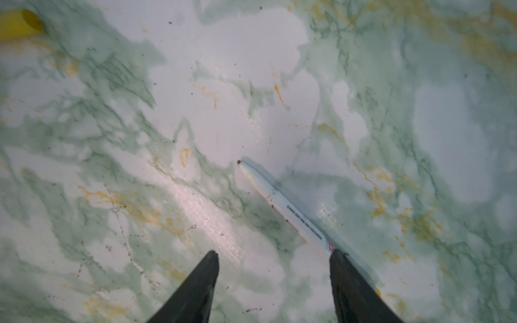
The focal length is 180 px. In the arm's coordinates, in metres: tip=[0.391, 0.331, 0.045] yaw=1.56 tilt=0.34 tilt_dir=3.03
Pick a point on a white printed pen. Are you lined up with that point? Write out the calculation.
White printed pen: pixel (282, 206)
Going straight down, the gripper lands at: (267, 229)
Offset right in the picture ≈ 0.009 m
Offset up in the picture ≈ 0.016 m
Picture right, in the arm's axes = (cos(yaw), sin(yaw)) = (cos(1.56), sin(1.56)) = (0.011, 1.000)
Picture up, in the arm's axes = (-sin(yaw), cos(yaw)) = (-1.000, 0.011)
Move = offset right × picture right + offset up × picture up = 0.009 × (0.011, 1.000) + 0.016 × (-1.000, 0.011) = (-0.016, 0.009) m
Target = tip + move = (0.391, 0.331) + (-0.016, 0.009) = (0.375, 0.340) m
Length of the move = √((-0.016)² + 0.009²) = 0.018 m
Lined up (within 0.02 m)? 0.018 < 0.02, so yes
